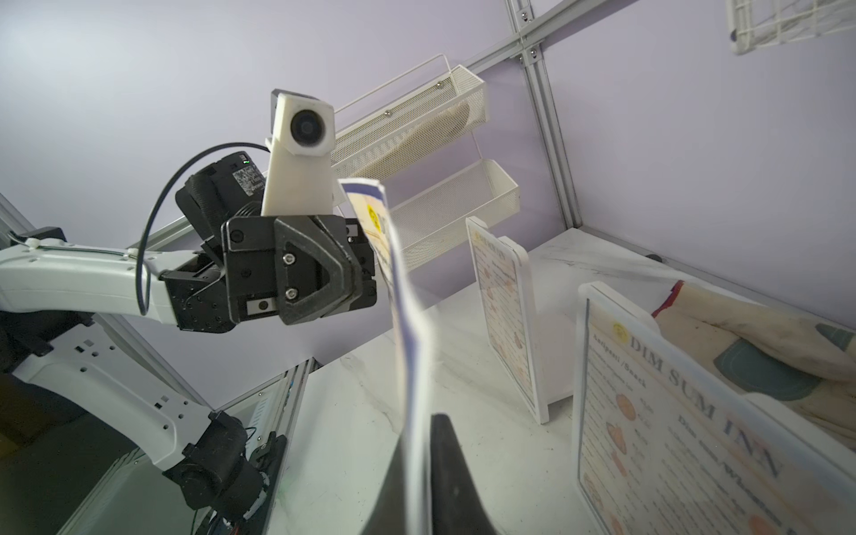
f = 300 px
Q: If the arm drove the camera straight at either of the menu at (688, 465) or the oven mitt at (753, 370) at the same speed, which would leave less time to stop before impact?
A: the menu
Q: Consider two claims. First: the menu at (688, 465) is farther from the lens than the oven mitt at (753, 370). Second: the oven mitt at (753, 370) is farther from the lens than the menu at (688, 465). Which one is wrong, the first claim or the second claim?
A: the first claim
